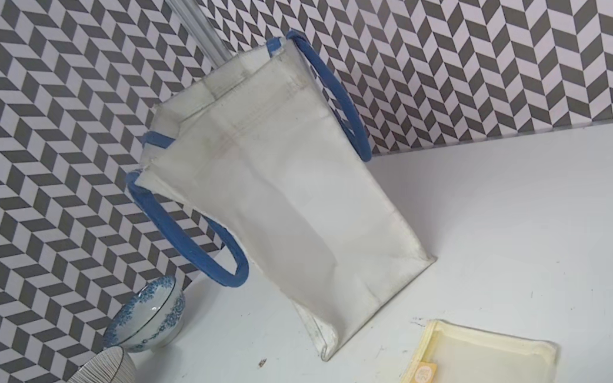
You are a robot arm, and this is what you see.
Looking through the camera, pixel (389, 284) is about 0.391 meters away.
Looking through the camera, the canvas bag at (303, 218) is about 0.363 meters away.
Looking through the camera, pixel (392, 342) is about 0.354 meters away.
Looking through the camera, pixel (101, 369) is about 0.568 meters away.
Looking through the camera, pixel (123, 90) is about 0.743 meters away.
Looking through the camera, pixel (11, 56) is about 0.660 meters away.
